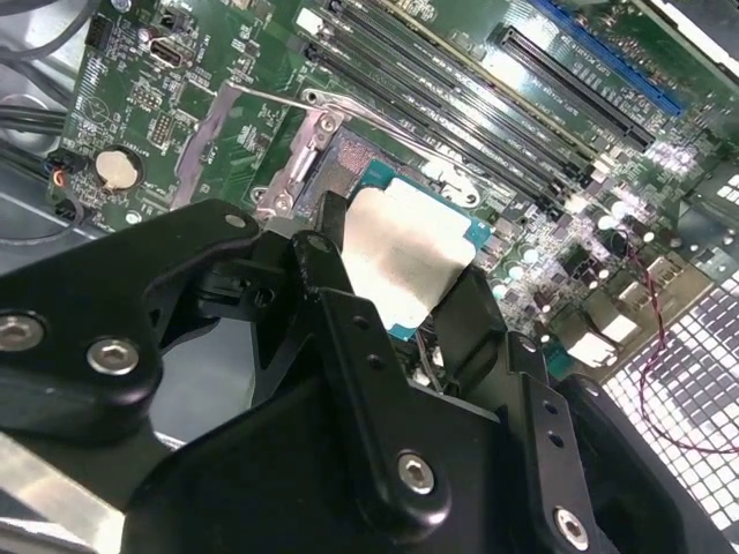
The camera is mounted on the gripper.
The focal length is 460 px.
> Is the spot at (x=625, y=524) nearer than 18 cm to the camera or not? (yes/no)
yes
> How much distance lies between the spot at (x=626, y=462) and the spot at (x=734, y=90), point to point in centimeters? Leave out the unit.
13.0
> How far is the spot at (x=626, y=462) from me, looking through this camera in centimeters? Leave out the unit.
9.4
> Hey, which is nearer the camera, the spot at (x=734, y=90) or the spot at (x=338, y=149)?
spot at (x=734, y=90)
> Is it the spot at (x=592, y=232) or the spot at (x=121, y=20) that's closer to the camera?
spot at (x=121, y=20)
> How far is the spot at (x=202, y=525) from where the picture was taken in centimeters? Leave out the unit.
5.2
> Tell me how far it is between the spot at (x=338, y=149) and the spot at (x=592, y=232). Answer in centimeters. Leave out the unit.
14.5
